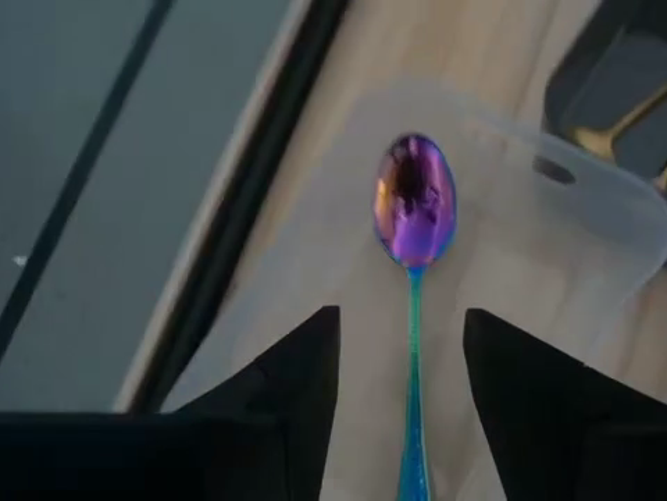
In this image, the depth of point (445,153) is roughly twenty-six centimetres.
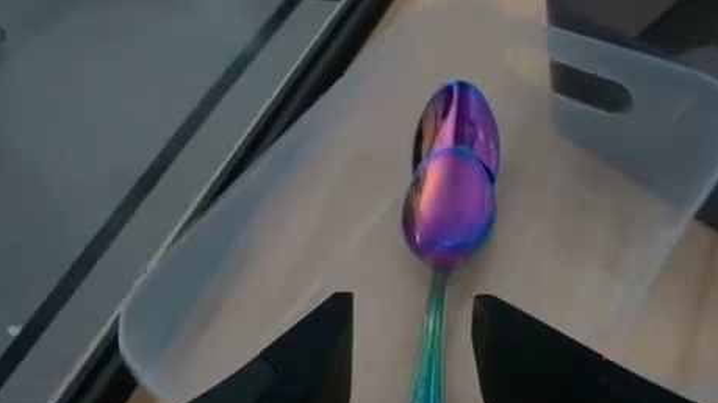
In this image, the depth of point (30,135) is roughly one hundred eighty-four centimetres.
